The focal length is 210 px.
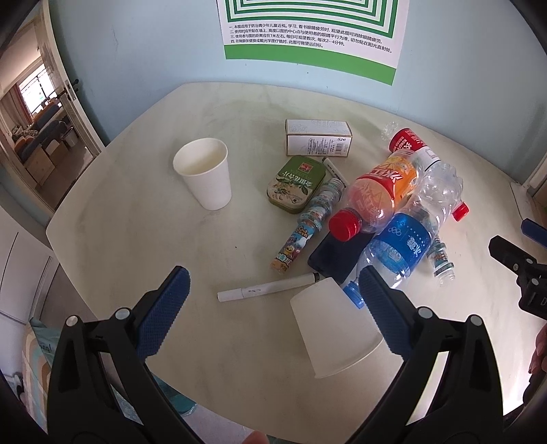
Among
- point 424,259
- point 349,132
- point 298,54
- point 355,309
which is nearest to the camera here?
point 355,309

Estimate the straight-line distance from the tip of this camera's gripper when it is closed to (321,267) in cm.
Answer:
11.7

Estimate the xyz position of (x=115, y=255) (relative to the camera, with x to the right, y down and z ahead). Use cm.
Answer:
(-25.7, 6.6, 26.6)

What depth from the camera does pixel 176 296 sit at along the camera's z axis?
90mm

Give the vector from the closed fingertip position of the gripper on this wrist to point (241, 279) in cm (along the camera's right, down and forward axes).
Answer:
(-3.8, 4.5, 11.4)

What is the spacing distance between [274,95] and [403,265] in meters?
0.503

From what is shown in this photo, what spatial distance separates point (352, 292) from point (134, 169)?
17.86 inches

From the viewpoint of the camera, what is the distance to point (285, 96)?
1.611 ft

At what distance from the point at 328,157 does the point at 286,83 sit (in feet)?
1.107

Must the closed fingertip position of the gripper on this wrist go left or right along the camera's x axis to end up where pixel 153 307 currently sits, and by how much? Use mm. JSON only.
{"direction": "left", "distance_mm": 49}

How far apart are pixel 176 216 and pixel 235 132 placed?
0.216 m

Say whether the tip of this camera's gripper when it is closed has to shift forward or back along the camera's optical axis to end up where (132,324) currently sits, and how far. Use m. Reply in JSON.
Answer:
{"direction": "back", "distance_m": 0.071}

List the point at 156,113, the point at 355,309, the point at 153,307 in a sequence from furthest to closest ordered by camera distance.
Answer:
1. the point at 156,113
2. the point at 355,309
3. the point at 153,307

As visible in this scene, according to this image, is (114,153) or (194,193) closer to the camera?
(194,193)

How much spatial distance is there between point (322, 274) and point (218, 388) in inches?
7.37

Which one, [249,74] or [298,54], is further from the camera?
[249,74]

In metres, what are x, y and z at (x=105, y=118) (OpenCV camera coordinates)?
(-1.212, -0.699, 1.034)

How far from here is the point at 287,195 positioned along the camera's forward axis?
282 mm

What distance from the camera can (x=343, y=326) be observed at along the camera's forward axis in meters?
0.160

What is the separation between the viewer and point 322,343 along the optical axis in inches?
6.19

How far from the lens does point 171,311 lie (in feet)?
0.273

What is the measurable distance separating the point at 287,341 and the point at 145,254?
9.00 inches

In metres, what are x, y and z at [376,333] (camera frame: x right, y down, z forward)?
(0.090, 0.103, 0.145)

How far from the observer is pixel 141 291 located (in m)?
0.236

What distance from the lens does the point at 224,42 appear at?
466 millimetres

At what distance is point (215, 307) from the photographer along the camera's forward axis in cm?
22.6
